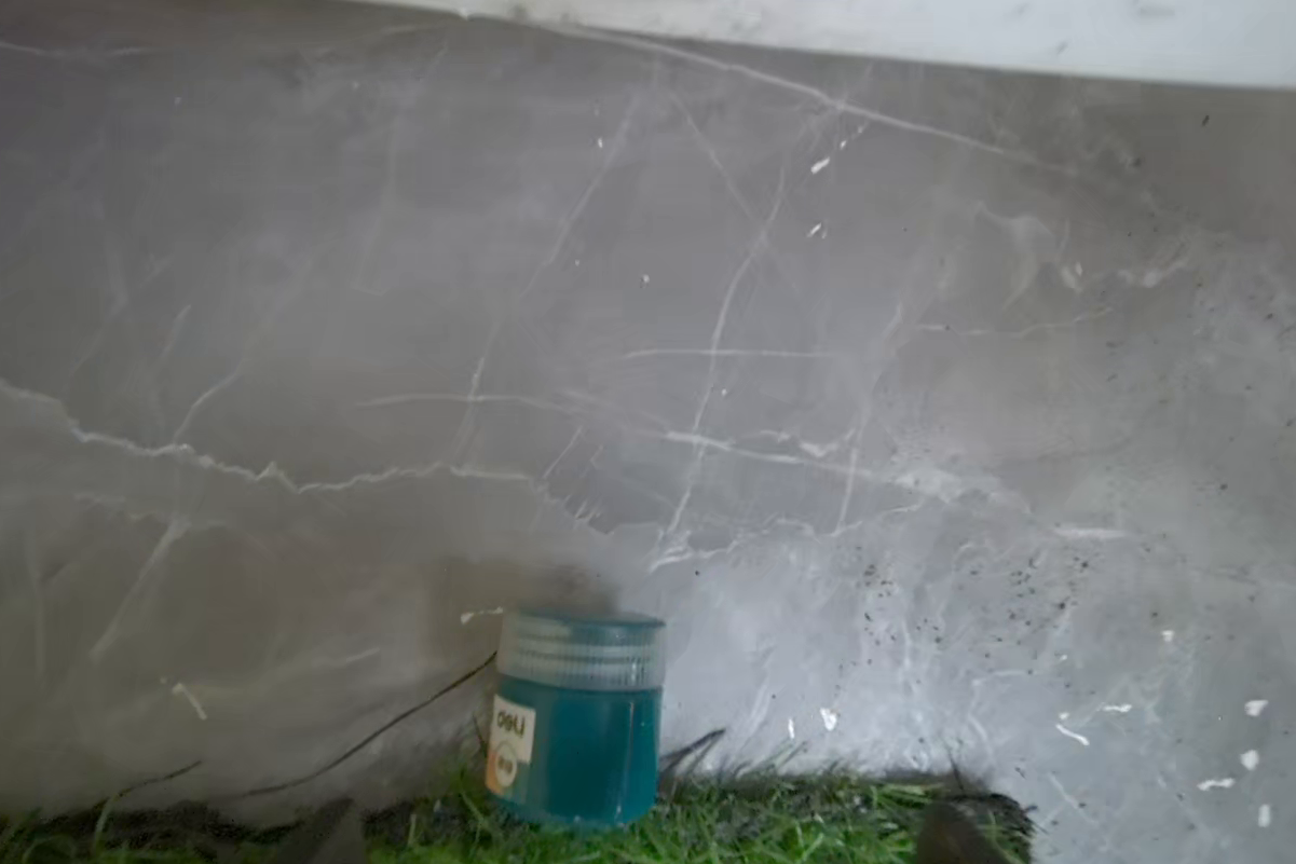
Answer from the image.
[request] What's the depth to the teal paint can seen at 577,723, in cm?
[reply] It's roughly 13.1 cm from the lens.
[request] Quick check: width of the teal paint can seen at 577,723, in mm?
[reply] Around 32 mm across.
